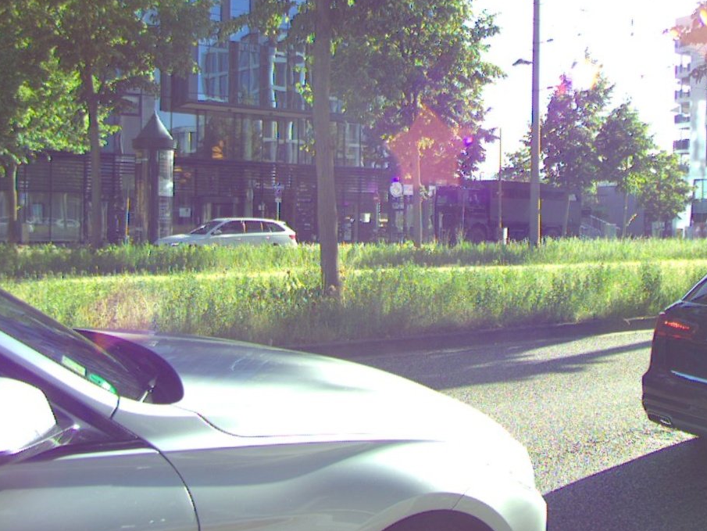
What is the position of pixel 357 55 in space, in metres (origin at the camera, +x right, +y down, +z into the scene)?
(0.09, -5.58, 21.04)

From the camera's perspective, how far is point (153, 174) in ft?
94.3

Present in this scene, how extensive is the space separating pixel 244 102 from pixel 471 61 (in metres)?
25.1

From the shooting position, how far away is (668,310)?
4.96 m

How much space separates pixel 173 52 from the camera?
18570 mm

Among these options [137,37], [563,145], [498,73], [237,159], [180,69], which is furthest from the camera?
[237,159]

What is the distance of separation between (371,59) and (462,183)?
21028mm

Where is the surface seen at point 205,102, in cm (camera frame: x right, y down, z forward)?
(-905, -955, 4613)

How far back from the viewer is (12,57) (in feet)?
55.6

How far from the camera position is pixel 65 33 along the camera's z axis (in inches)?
763

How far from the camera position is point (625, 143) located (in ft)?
92.7

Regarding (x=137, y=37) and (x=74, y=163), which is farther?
(x=74, y=163)

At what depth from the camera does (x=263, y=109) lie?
4835 centimetres

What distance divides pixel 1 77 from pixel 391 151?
2197cm

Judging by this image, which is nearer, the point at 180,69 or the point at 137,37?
the point at 137,37

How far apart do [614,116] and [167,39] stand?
17.1 metres

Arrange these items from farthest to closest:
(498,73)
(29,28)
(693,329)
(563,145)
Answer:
(563,145) → (498,73) → (29,28) → (693,329)

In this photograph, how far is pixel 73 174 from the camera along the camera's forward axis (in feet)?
140

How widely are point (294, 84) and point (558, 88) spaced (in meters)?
38.2

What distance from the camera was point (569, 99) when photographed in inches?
1781

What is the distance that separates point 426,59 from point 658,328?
21.4 m

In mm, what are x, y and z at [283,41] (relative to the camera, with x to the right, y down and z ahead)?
(-789, -2420, 8493)

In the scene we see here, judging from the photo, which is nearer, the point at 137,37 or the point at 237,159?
the point at 137,37
